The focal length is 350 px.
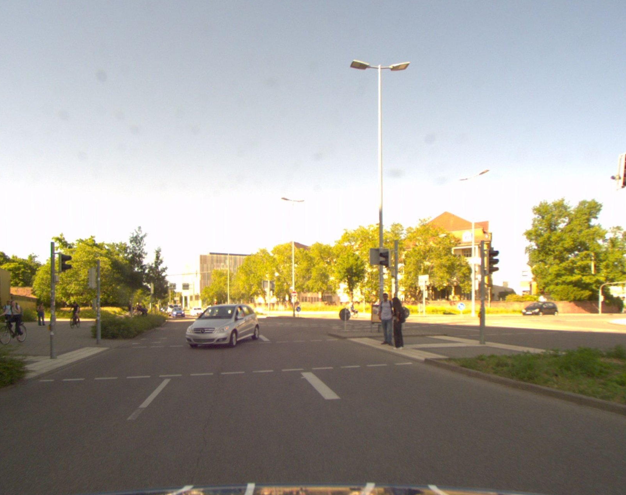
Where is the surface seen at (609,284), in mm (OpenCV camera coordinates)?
(52161, 7604, 74202)

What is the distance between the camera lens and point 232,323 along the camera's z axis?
1242 centimetres

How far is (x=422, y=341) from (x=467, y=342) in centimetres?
153

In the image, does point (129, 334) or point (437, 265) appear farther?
point (437, 265)

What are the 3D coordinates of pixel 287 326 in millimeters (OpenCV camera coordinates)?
(-1924, 5484, 24035)

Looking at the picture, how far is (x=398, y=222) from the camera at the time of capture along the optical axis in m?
80.6

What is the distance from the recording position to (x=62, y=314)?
3351 cm

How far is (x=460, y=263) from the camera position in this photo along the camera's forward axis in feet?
243

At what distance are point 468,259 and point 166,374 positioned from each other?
74.5 m

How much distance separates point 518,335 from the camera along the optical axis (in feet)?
54.9

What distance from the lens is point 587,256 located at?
72.9m

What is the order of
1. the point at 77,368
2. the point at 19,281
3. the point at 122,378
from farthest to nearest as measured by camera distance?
the point at 19,281 → the point at 77,368 → the point at 122,378

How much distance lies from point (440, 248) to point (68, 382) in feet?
235

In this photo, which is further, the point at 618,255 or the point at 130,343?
the point at 618,255

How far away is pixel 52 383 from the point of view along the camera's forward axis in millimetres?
6629

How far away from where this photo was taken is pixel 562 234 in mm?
77261

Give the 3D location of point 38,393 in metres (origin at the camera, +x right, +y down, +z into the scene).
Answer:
(-5.43, 2.84, 5.80)

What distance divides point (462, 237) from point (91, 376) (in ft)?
248

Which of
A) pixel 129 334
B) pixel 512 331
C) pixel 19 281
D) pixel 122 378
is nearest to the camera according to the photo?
pixel 122 378

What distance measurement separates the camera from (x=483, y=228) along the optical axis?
86764 millimetres

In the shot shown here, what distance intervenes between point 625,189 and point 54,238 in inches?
2235

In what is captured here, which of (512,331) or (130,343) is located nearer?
(130,343)

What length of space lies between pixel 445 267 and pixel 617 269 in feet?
132
